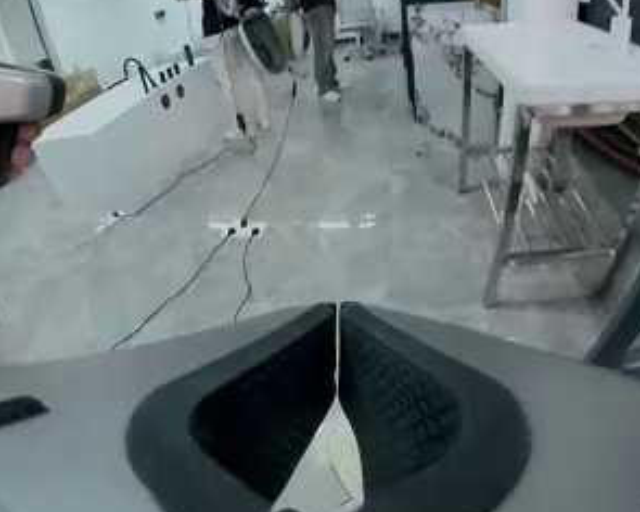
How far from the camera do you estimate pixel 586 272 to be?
103.1 cm

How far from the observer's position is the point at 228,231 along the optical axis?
163.6 centimetres

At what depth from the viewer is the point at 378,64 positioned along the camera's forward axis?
3.160m

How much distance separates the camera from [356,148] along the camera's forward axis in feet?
6.409

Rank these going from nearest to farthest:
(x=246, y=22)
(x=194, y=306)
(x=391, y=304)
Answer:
1. (x=391, y=304)
2. (x=194, y=306)
3. (x=246, y=22)

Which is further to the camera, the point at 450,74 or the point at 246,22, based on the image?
the point at 246,22

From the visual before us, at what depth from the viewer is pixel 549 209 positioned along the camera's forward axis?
1073 millimetres

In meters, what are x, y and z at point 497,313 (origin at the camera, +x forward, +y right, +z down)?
(1.056, 0.587, 0.220)

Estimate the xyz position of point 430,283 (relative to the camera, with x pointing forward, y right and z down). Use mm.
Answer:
(1205, 403, 112)

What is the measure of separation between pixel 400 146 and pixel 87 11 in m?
5.418

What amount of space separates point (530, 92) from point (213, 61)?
212.2cm

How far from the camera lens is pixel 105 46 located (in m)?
4.132

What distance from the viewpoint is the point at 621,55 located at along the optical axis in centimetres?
52.4

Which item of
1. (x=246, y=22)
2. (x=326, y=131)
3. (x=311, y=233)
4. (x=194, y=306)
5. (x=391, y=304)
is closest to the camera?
(x=391, y=304)

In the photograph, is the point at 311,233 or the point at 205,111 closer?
the point at 311,233

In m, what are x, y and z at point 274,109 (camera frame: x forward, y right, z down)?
(2.682, -0.424, -1.263)

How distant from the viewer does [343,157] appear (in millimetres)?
1914

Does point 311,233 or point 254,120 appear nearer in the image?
point 311,233

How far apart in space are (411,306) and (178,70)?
2.236 meters

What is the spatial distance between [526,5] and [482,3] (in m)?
0.515

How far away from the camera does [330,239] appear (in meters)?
1.462

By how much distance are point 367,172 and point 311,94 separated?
149.2 centimetres

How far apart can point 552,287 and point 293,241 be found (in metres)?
1.056
